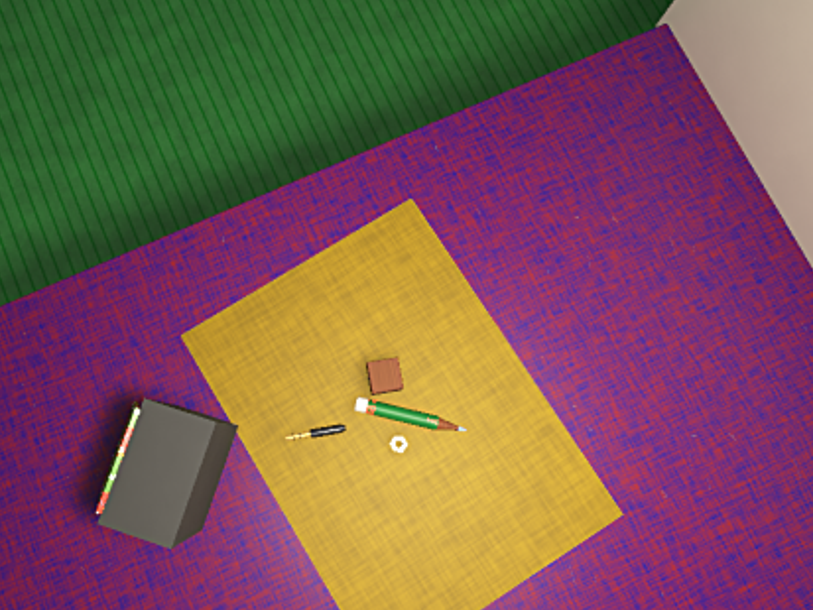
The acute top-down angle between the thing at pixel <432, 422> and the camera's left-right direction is 13 degrees.
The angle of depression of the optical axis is 77 degrees.
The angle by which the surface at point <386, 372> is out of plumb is 90 degrees.
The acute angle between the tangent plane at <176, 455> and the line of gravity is 90 degrees.
